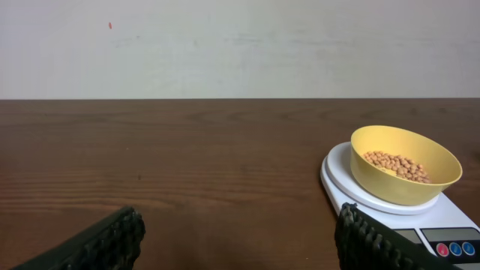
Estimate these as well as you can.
> After a 9 centimeters push forward along its pointing axis, is the end effector still shy of the bowl at <406, 163>?
yes
> Depth of the scale at <352, 190> from the viewer in cm?
approximately 30.0 centimeters
> Which direction and how far sideways to align the fingertips with the bowl at <406, 163> in cm?
22.3 centimeters to the right
> Where does the scale at <352, 190> sit laterally compared with the fingertips in cm?
13.8 centimeters to the right
